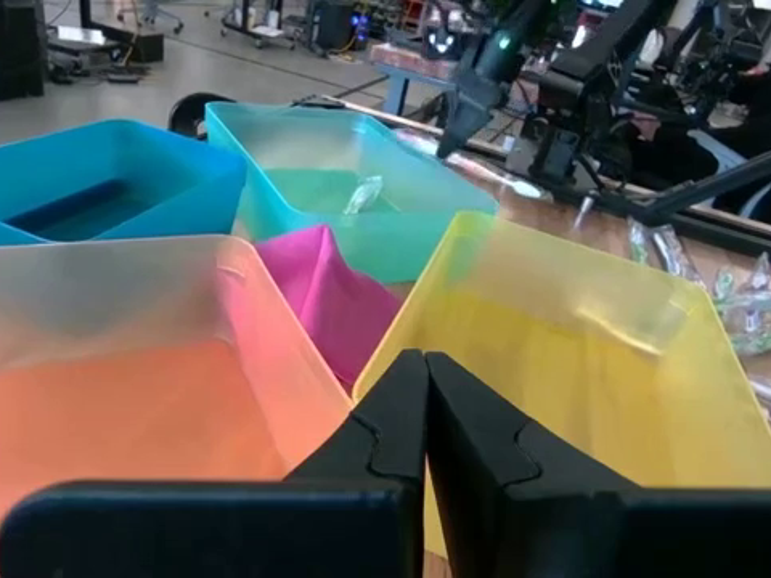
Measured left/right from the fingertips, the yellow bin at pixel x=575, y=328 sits 0.170 metres to the right.
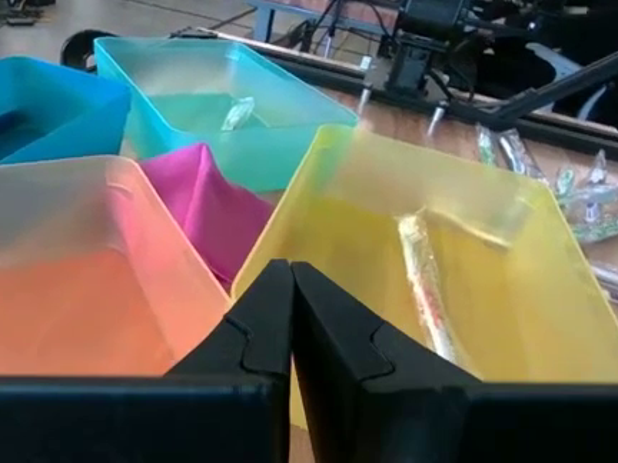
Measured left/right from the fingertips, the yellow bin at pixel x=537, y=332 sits 0.198 metres to the right.
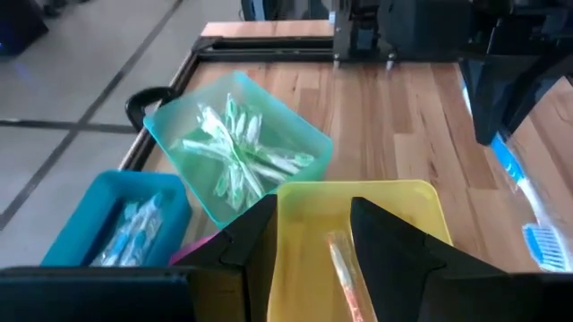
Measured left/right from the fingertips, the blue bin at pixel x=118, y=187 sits 0.254 metres to the left.
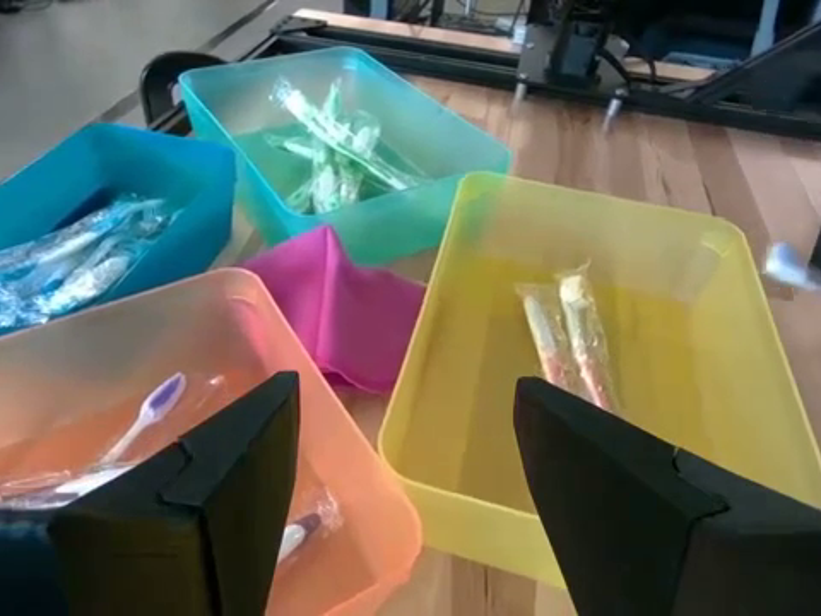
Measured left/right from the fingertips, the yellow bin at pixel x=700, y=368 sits 0.211 metres to the right.
